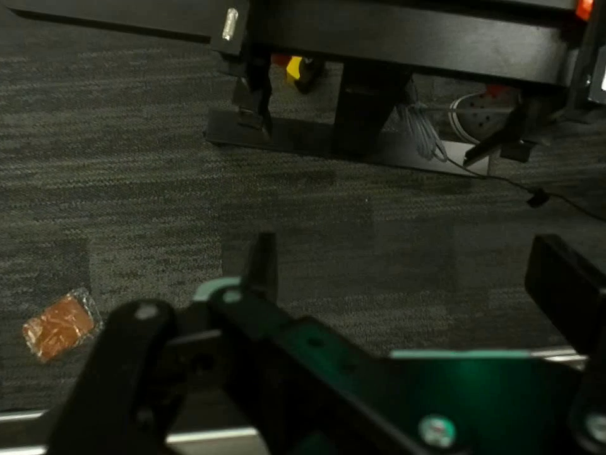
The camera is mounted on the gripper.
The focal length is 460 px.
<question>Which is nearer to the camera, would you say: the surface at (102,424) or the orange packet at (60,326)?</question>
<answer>the surface at (102,424)</answer>
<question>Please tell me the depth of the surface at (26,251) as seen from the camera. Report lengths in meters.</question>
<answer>1.243m</answer>
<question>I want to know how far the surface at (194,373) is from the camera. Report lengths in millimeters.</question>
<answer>115mm</answer>
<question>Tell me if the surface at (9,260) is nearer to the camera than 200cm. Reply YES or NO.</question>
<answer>YES</answer>
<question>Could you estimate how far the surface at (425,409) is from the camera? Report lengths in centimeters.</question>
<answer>7.0cm</answer>
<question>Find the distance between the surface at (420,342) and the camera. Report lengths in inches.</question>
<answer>46.3in</answer>
